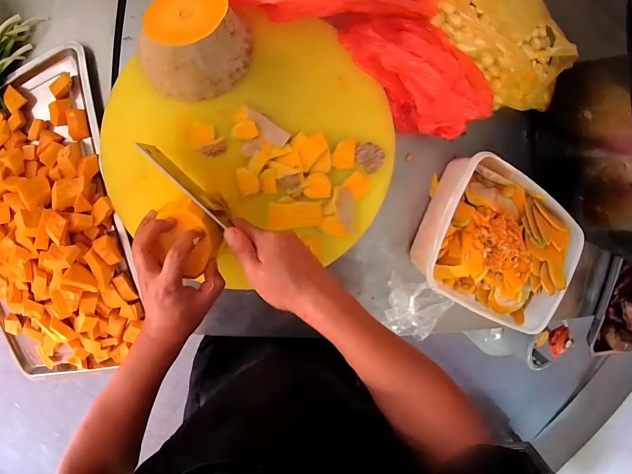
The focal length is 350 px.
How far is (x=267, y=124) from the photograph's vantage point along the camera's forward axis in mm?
442

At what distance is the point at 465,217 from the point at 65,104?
25.04 inches

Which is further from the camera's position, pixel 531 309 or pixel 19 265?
pixel 531 309

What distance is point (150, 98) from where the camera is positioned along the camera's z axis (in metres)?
0.41

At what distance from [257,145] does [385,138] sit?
0.18 metres

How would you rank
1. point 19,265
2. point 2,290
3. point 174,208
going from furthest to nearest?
point 2,290 → point 19,265 → point 174,208

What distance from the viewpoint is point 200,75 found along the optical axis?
36.5 centimetres

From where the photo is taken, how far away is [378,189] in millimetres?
492

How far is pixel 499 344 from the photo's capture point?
98.6 cm

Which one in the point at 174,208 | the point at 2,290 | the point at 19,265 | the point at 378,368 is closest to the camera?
the point at 378,368

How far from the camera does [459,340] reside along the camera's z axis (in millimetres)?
1483

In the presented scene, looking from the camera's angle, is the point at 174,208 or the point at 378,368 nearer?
the point at 378,368

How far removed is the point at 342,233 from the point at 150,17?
38.1 centimetres

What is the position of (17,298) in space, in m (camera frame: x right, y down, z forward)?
(-0.521, 0.105, 0.444)

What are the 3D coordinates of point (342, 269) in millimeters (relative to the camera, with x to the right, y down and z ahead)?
(43, 52, 569)

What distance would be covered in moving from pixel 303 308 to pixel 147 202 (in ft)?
0.87

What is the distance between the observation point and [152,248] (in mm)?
345

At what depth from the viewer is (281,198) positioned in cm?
47.4

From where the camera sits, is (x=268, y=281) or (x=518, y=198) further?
(x=518, y=198)

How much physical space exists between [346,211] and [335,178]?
0.160 feet

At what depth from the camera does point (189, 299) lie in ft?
1.22

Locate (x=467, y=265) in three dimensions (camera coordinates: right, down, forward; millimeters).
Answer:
(219, 38, 469)

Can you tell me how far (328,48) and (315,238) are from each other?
274mm
